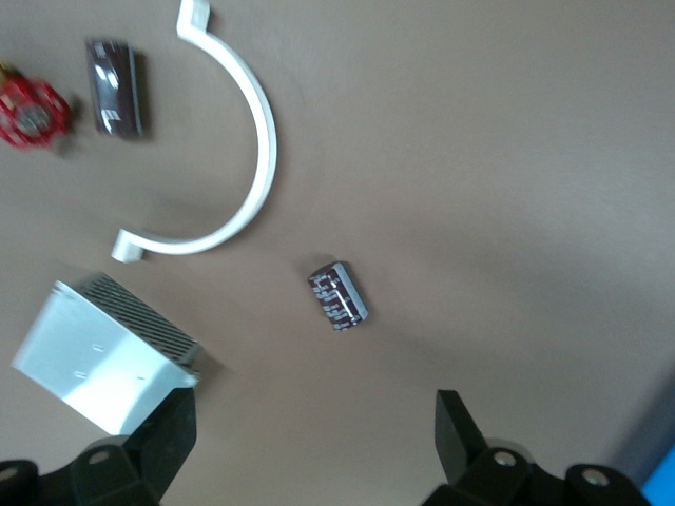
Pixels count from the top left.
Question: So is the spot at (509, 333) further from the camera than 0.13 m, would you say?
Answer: yes

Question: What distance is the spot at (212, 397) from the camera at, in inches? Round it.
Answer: 15 in or so.

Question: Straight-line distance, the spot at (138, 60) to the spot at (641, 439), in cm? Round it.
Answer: roughly 50 cm

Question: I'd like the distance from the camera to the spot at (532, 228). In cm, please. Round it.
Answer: Maybe 30 cm.

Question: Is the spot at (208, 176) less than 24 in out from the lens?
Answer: yes

